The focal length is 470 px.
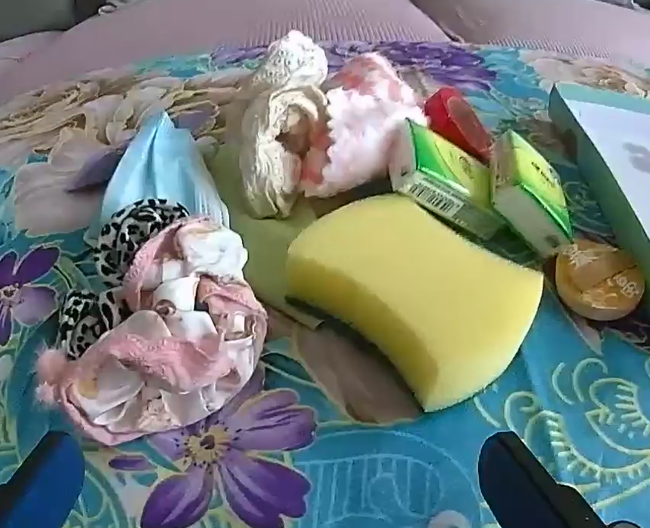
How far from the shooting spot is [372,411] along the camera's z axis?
171 millimetres

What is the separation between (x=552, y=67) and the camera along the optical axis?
0.430 metres

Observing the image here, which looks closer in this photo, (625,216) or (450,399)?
(450,399)

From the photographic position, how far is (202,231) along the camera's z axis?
176mm

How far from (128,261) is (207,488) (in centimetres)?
10.5

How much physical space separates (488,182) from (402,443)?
14.8 cm

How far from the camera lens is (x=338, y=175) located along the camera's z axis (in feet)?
0.750

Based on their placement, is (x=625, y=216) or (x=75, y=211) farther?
(x=75, y=211)

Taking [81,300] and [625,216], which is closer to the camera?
[81,300]

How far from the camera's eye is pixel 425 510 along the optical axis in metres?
0.141

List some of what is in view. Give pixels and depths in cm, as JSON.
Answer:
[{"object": "pink fluffy cloth", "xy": [364, 121], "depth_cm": 23.7}, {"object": "round gold tin", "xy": [600, 278], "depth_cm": 20.1}, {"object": "yellow sponge", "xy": [406, 292], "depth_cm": 17.2}, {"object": "blue face mask", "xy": [159, 163], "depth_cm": 22.6}]

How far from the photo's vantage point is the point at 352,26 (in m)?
0.551

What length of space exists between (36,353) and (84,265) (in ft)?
0.204

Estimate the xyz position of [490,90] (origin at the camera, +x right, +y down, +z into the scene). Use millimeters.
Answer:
(148, -154, 376)

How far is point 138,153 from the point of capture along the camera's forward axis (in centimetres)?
22.6

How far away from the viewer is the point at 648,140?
1.033 ft

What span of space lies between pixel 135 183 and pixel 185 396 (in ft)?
0.373

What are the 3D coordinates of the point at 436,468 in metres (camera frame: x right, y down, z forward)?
(0.041, 0.072, 0.153)
